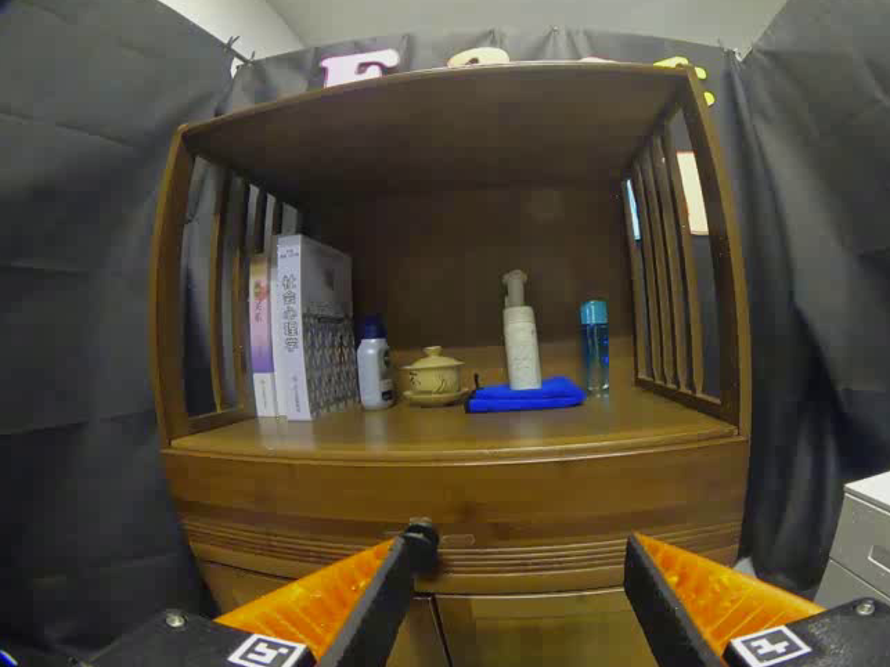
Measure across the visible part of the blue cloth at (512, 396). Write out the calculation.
Physical size ≈ 13.2 cm
Edges: (468, 400), (582, 390)
Size in pixels = √((582 - 468)² + (400 - 390)²) = 114 px
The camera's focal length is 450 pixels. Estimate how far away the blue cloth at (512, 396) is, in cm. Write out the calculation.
Depth = focal length × physical size / size in pixels = 450 × 13.2 / 114 = 52.1 cm
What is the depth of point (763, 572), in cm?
102.4
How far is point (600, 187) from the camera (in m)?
0.669
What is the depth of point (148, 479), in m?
0.721
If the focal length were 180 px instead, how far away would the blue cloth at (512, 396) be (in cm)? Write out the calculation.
Depth = focal length × physical size / size in pixels = 180 × 13.2 / 114 = 20.8 cm
